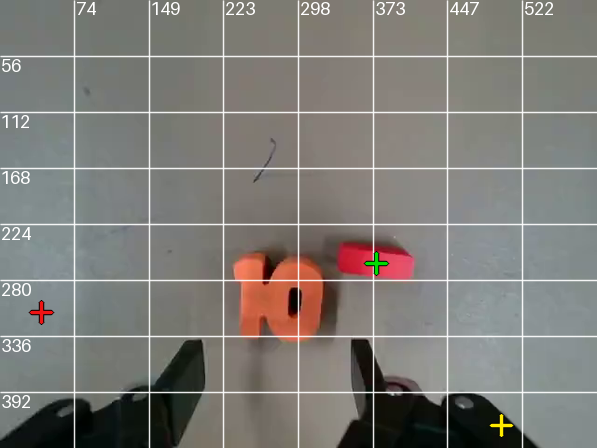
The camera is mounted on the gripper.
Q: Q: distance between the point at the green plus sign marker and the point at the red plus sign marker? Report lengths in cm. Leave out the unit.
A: 16.4
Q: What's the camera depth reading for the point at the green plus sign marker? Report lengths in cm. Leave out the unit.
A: 15.4
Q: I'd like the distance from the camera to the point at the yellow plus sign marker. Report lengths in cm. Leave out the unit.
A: 8.8
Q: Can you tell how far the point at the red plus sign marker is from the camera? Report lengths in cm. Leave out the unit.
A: 17.7
